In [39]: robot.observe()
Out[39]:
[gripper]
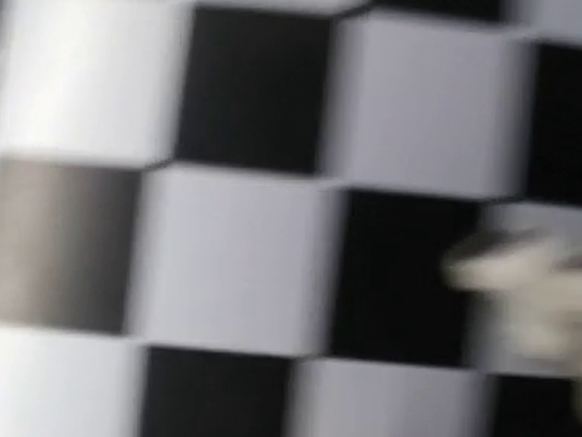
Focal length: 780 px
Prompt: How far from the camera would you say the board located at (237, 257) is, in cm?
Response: 14.2

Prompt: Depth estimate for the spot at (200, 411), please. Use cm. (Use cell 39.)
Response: 14.1

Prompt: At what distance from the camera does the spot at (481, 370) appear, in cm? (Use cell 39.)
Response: 14.1

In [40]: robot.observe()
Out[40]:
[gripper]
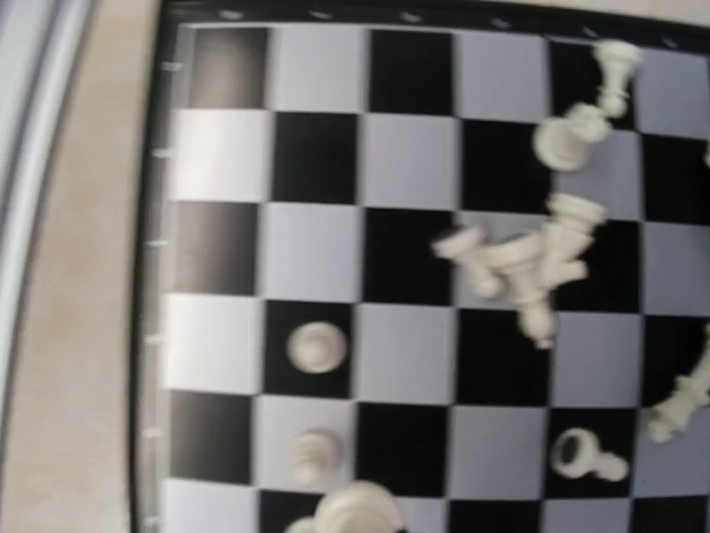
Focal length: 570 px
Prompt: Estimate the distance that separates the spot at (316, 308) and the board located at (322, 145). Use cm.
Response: 5.4

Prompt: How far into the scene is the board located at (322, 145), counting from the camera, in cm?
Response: 18.5

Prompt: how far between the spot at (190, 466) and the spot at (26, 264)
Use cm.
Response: 10.2

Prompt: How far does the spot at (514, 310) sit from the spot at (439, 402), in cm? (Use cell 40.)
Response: 3.8

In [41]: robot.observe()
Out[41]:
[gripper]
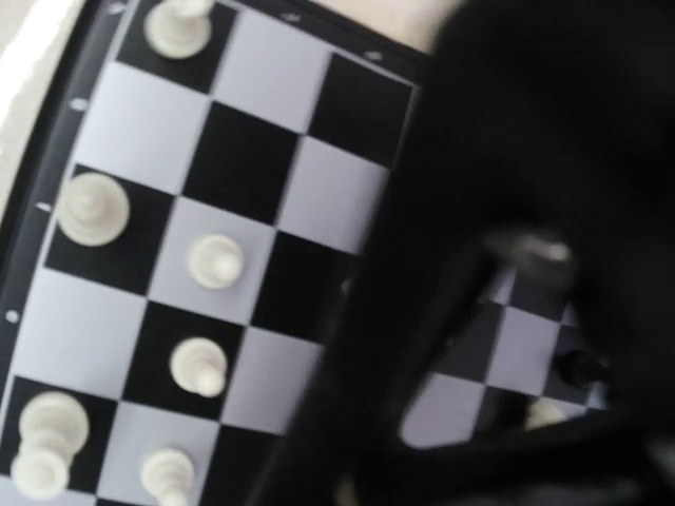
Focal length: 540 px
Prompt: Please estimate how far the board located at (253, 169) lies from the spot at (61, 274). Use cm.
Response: 6.5

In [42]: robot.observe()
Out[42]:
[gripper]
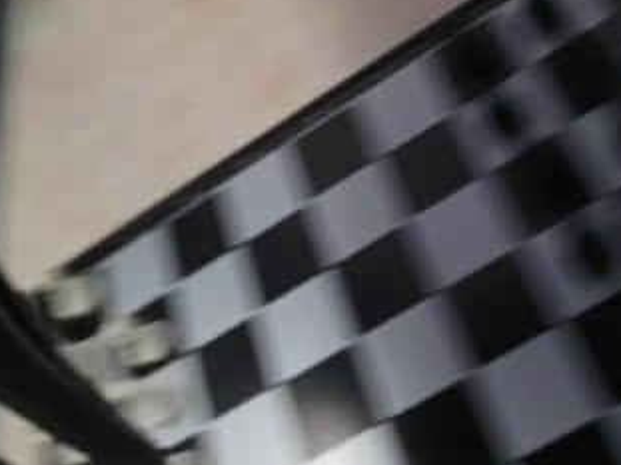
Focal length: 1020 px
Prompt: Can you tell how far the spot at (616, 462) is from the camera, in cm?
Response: 27.0

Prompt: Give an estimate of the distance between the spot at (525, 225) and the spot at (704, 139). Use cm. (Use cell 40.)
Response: 7.7

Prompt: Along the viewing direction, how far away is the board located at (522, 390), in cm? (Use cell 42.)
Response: 29.5

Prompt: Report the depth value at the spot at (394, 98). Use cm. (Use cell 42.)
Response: 37.6

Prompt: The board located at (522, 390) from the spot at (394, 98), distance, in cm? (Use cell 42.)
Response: 13.0

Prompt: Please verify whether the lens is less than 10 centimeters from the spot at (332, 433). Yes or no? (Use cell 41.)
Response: Yes

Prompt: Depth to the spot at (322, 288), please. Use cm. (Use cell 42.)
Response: 35.3

